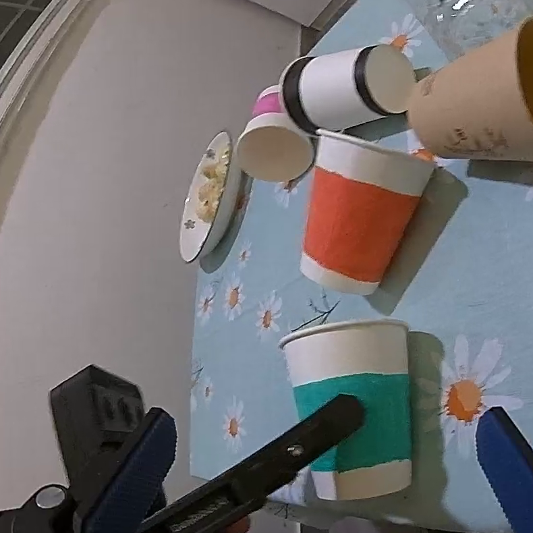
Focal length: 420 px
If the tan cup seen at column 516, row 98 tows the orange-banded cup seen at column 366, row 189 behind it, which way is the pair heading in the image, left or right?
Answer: Right.
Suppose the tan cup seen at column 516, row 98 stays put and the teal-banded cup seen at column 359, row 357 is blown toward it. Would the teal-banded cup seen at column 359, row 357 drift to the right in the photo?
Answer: Yes.
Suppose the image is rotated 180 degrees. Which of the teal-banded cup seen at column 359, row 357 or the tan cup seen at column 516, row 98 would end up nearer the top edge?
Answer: The teal-banded cup.
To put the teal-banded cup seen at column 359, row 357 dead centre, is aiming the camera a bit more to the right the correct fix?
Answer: Yes.
